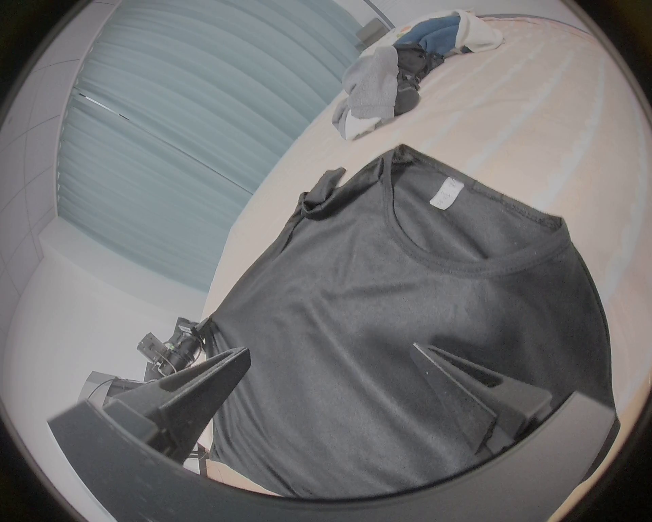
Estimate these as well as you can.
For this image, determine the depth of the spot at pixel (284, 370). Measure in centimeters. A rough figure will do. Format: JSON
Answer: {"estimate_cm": 19}
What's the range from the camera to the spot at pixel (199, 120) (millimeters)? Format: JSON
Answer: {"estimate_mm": 943}
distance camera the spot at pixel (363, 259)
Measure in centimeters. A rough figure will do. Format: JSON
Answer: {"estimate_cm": 18}
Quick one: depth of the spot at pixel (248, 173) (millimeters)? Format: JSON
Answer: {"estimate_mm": 1348}
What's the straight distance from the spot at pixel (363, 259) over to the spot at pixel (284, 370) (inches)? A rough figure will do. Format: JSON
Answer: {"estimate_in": 6}
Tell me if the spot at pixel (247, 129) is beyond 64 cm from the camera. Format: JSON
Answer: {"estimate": true}
